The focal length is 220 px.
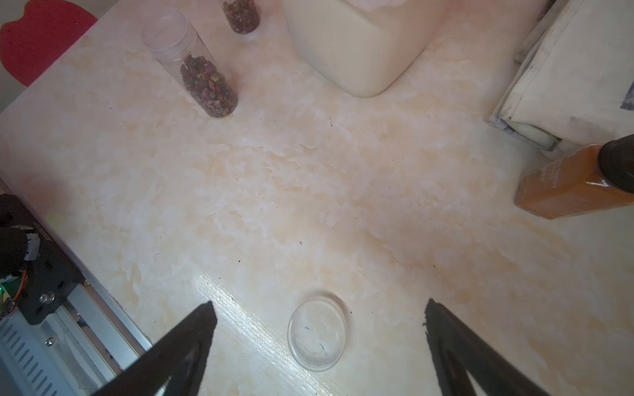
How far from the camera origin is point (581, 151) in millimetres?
201

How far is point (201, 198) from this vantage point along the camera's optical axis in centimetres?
31.3

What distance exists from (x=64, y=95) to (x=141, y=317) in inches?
15.72

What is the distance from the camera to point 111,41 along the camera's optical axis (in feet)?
1.380

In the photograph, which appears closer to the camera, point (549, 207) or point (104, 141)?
point (549, 207)

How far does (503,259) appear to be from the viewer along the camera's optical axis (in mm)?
252

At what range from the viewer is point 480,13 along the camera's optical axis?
1.140ft

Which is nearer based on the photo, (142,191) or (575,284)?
(575,284)

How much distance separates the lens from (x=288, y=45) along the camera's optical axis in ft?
1.221

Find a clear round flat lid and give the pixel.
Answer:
(316, 334)

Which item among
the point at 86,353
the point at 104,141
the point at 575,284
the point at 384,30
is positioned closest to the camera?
the point at 384,30

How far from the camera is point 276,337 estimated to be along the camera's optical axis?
25.5cm

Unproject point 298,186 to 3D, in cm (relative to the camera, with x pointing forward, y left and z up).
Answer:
(30.2, 2.7, 0.6)

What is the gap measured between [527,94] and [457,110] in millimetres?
72

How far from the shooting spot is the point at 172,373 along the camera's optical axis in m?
0.070

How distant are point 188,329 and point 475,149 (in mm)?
343

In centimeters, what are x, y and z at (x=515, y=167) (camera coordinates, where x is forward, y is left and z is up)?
(27.9, -24.8, 2.8)

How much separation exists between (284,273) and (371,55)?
0.258 meters
